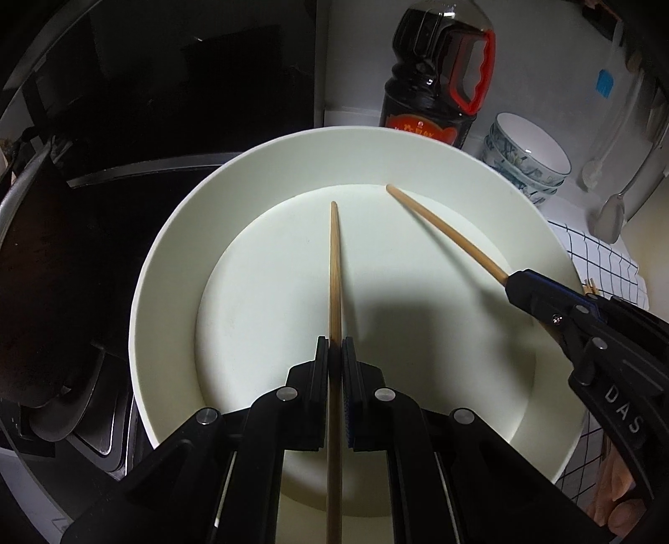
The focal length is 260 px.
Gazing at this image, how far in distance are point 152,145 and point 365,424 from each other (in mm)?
394

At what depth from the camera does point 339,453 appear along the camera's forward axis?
0.099 m

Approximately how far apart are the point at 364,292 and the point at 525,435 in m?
0.160

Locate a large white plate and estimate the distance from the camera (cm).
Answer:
[175, 260], 13.5 cm

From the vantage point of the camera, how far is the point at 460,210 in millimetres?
214

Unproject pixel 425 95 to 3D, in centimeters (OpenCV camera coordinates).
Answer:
(8.2, -16.8, 17.9)

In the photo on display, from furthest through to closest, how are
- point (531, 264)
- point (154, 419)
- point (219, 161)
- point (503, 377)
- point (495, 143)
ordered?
point (219, 161) → point (495, 143) → point (531, 264) → point (503, 377) → point (154, 419)

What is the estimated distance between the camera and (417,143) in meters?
0.188

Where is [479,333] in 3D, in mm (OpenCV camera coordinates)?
(107, 39, 165)

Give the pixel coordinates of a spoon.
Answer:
(593, 167)

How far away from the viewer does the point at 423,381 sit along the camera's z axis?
0.147 m

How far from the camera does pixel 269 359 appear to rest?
0.149m

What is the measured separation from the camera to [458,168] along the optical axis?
189 millimetres

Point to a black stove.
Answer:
[84,209]

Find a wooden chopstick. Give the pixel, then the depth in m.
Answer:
(334, 268), 0.171 m

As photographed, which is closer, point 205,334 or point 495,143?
point 205,334

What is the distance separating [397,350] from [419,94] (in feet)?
0.714

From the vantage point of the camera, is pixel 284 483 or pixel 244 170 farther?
pixel 244 170

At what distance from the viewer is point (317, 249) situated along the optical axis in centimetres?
18.9

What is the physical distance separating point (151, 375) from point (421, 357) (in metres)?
0.157

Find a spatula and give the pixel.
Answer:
[612, 209]

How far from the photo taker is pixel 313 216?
0.204 meters
